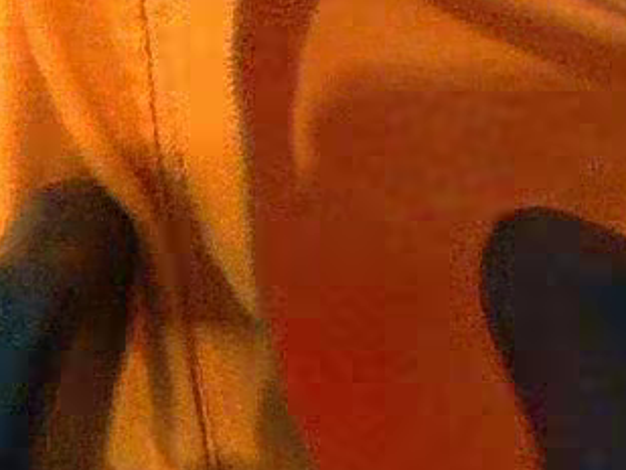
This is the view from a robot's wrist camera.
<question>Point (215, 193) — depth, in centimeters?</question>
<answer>8.0 cm</answer>
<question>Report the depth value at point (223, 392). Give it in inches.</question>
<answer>3.7 in</answer>
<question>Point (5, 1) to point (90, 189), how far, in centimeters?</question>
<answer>2.3 cm</answer>
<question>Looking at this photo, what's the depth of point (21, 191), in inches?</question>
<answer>3.7 in</answer>
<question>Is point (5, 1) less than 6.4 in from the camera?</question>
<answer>yes</answer>
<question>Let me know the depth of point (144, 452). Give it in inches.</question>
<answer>4.1 in</answer>
